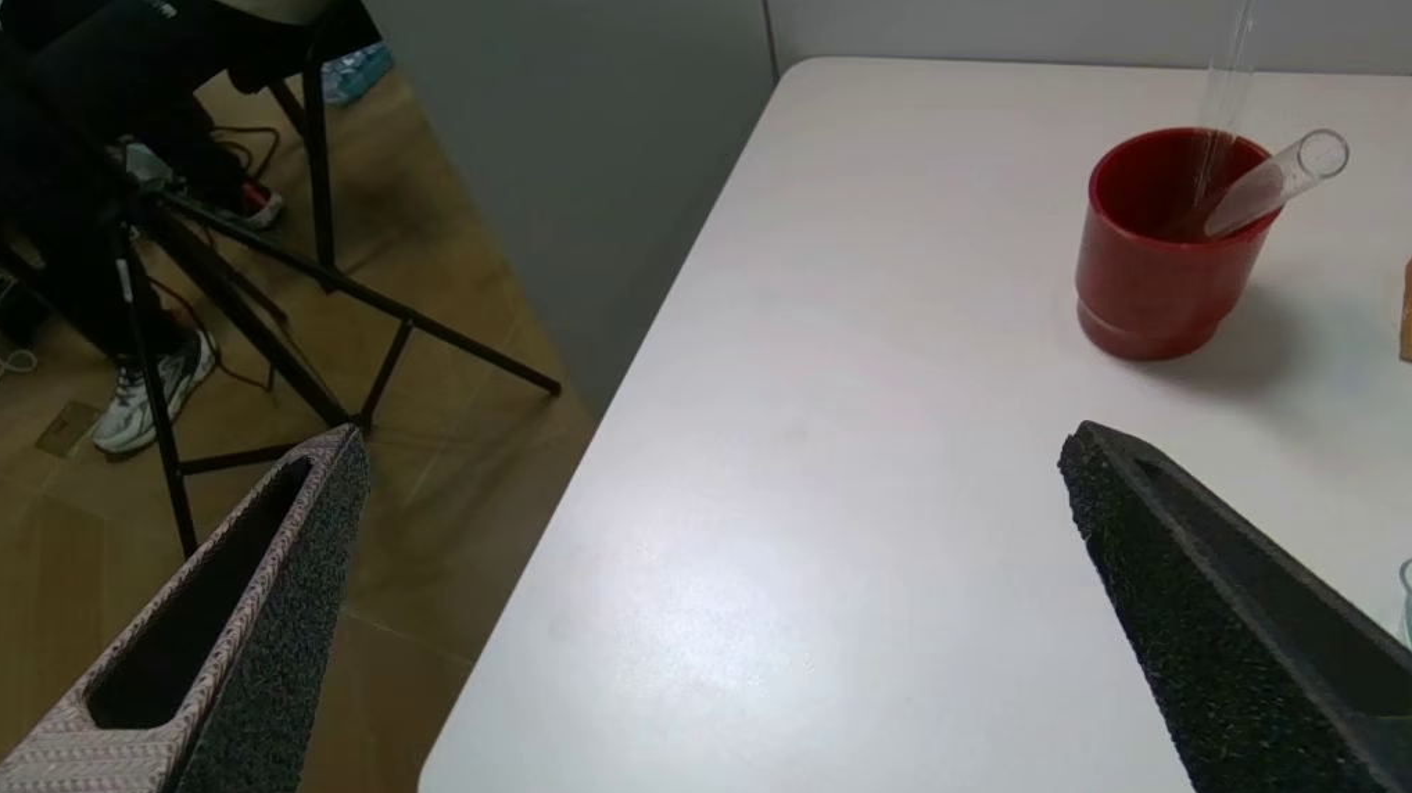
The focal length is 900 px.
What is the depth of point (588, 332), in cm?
121.2
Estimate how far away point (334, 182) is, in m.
2.371
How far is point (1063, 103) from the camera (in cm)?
59.1
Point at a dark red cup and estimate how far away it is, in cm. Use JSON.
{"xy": [1161, 283], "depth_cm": 41.4}
